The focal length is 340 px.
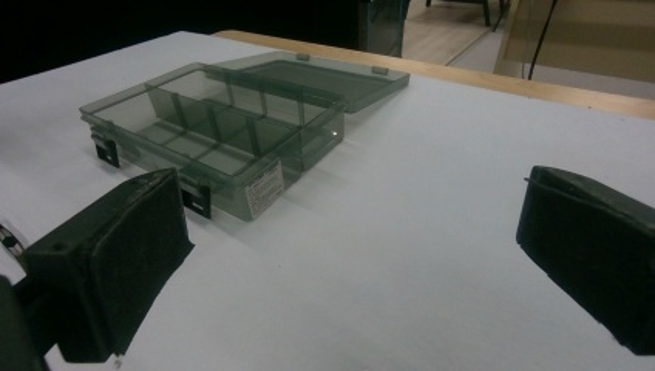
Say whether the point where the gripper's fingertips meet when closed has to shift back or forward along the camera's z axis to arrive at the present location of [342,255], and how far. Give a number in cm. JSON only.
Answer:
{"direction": "forward", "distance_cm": 9.3}

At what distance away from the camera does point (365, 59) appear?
1.684 feet

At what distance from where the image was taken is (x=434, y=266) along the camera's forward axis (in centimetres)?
19.4

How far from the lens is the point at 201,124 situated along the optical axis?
0.31m

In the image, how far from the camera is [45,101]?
1.368ft

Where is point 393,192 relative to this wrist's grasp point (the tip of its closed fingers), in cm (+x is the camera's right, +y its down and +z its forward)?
(4.0, -0.1, 13.5)

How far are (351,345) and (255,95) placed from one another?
263 mm

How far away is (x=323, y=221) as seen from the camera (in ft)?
0.75

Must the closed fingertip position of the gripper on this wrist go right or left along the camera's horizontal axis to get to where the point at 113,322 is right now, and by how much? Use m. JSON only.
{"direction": "left", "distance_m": 0.048}

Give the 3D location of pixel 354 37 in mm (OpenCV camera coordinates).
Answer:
(119, -635, 1445)

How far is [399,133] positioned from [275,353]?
218 mm

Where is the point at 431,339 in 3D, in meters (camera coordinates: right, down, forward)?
(0.051, 0.074, 0.161)

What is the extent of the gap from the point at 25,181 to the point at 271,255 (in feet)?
0.78

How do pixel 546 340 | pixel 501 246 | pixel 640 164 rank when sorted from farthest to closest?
pixel 640 164, pixel 501 246, pixel 546 340

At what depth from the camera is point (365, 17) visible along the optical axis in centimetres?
144.1

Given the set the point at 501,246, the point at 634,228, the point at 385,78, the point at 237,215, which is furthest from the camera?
the point at 385,78

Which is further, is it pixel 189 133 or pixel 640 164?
pixel 189 133

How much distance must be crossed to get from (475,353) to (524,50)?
1.49 metres

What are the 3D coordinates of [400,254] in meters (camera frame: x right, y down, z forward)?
(0.045, 0.042, 0.203)

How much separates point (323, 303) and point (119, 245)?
134 millimetres

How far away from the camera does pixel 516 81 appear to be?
0.42m

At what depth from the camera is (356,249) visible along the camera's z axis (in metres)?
0.21

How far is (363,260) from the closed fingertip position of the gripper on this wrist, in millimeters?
98

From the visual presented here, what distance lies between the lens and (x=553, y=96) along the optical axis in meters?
0.37

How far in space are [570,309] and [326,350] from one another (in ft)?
0.41

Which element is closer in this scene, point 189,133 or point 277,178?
point 277,178

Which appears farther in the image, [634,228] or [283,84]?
[283,84]
